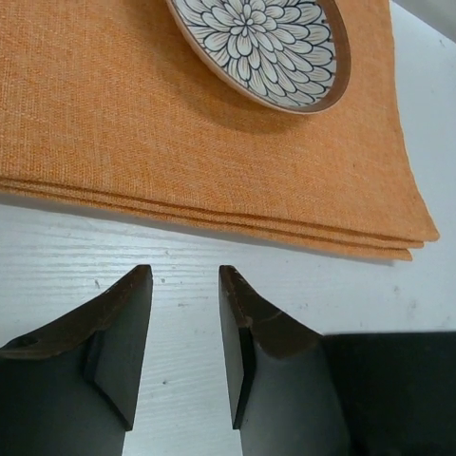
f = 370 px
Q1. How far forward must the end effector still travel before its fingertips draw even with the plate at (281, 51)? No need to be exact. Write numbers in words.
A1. eleven inches

